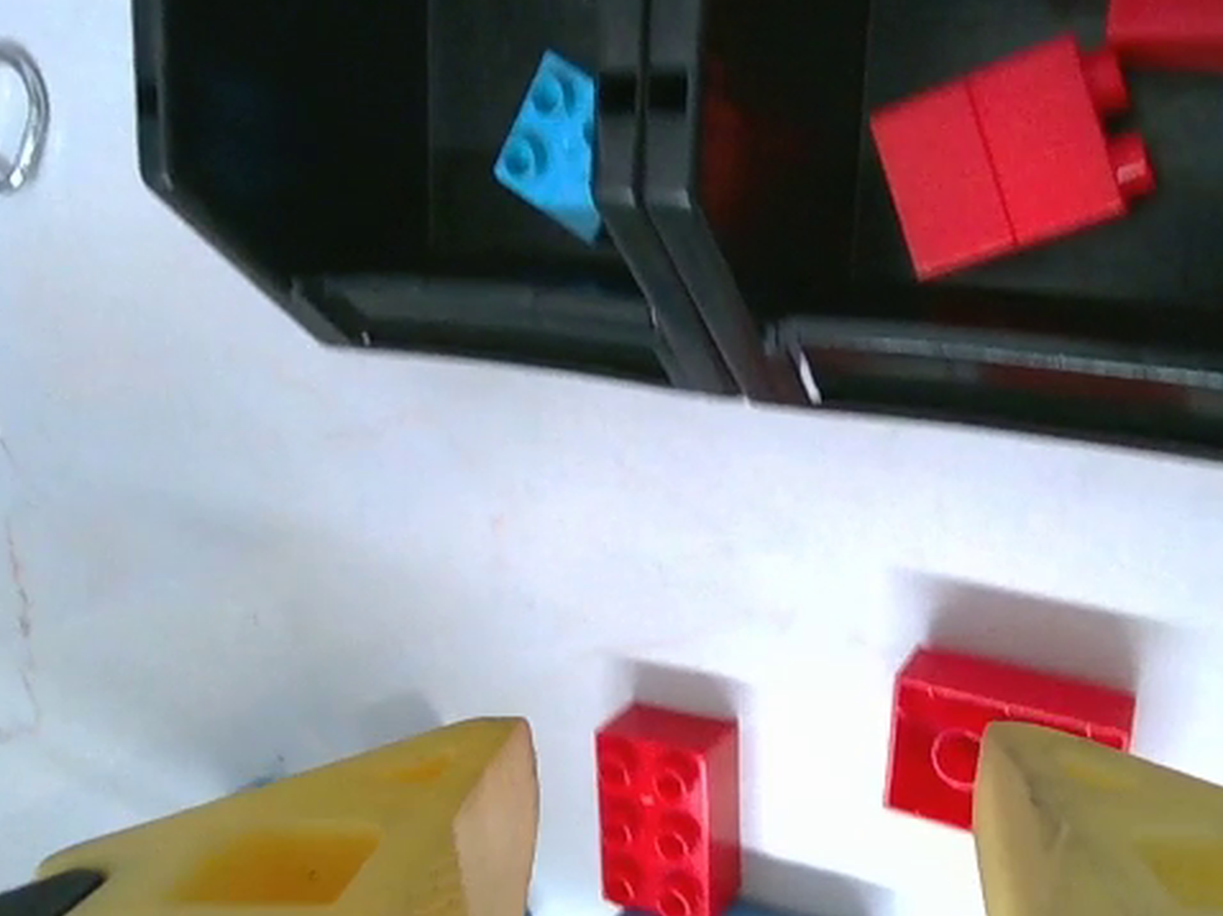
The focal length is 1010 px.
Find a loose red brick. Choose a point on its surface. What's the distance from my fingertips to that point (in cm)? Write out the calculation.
Where the fingertips would meet: pixel (756, 768), depth ~ 9.4 cm
Loose red brick: pixel (669, 812), depth ~ 24.8 cm
Ahead = object depth - fingertip depth = 24.8 - 9.4 = 15.4 cm
Right of the fingertips ~ -1.9 cm
Down from the fingertips ~ 6.6 cm
Total distance = sqrt(ahead**2 + right**2 + down**2) = sqrt(15.4**2 + (-1.9)**2 + 6.6**2) = 16.9 cm
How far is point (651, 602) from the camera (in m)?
0.264
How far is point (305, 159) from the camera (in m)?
0.237
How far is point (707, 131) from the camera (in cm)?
15.8
